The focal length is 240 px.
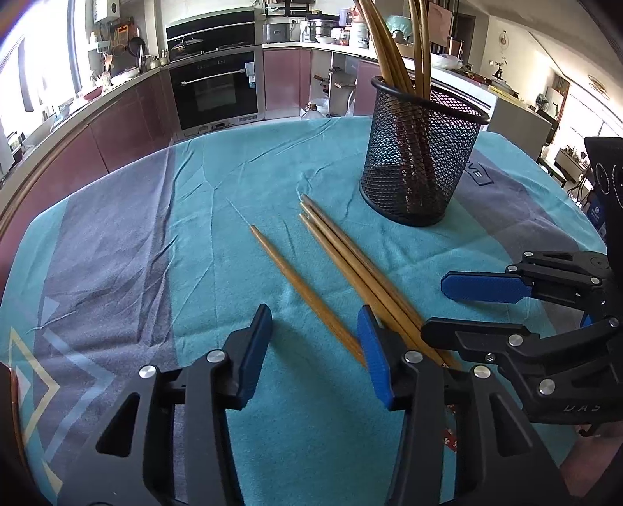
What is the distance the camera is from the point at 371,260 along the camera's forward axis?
0.148 m

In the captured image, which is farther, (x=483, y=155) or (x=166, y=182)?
(x=483, y=155)

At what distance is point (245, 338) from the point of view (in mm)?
88

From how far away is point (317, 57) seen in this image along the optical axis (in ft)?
4.526

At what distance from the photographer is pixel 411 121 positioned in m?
0.117

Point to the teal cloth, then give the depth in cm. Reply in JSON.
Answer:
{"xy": [218, 187], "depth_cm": 18.8}

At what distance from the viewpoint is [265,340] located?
0.103 meters

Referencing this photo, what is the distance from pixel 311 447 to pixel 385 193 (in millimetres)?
164

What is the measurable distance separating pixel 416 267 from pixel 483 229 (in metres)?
0.093

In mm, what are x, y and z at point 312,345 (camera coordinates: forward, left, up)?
(113, 1, -47)

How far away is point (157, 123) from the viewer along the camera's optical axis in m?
1.389

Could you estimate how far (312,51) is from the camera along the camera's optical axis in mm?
1397

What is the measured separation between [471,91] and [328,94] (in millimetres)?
1202

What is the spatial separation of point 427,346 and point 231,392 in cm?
9.8

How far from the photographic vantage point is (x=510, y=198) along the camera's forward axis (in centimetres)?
21.0

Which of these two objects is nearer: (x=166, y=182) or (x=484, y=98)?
(x=166, y=182)

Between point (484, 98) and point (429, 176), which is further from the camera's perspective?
point (484, 98)

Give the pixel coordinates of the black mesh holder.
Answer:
[421, 156]

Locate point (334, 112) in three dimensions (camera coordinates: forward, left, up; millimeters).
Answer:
(1524, -150, 998)
